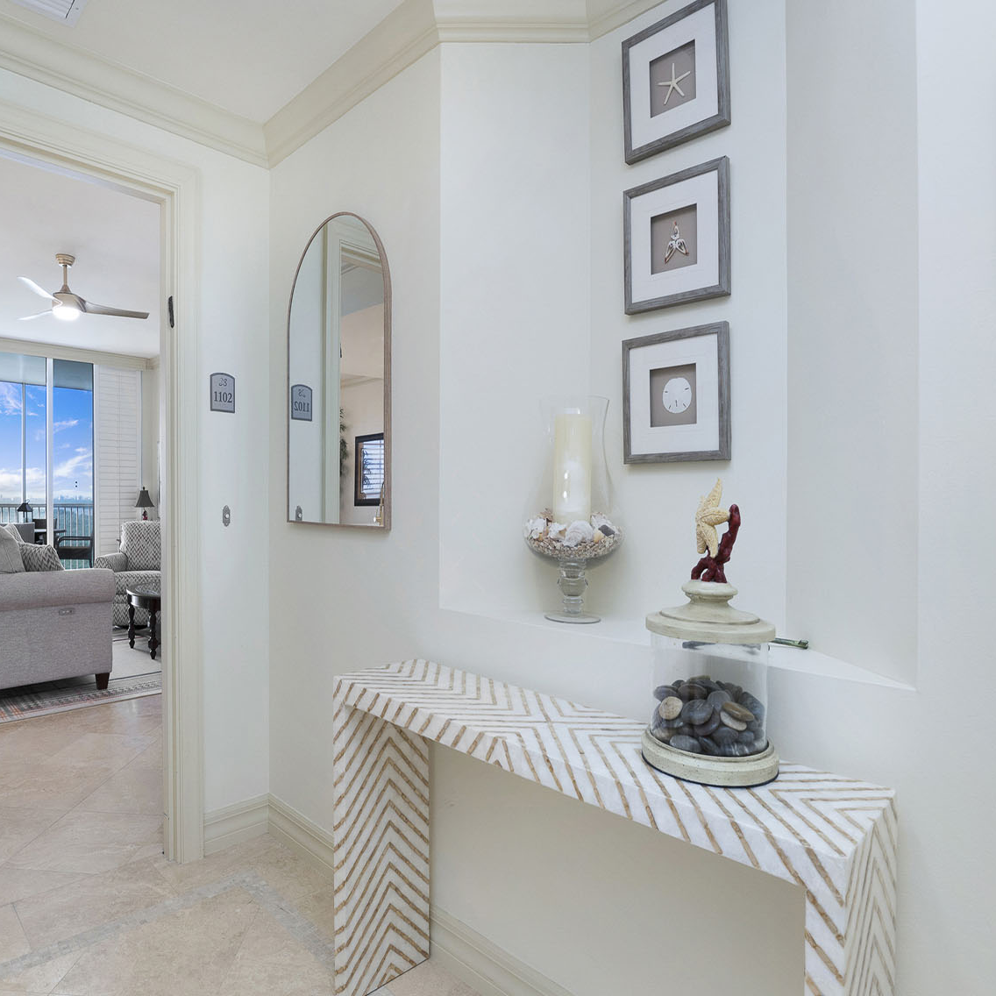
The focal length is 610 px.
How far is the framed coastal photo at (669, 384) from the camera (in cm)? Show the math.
Edges: (676, 330), (676, 462)
Actual span ≈ 30.0 cm
Span in the image = 462 - 330 = 132 px
Distance from the camera = focal length × actual span / span in the image = 610 × 30.0 / 132 = 138.6 cm
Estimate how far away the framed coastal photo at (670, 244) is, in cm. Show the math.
Edges: (725, 156), (627, 313)
Actual span ≈ 42.0 cm
Span in the image = √((725 - 627)² + (313 - 156)²) = 185 px
Distance from the camera = focal length × actual span / span in the image = 610 × 42.0 / 185 = 138.5 cm
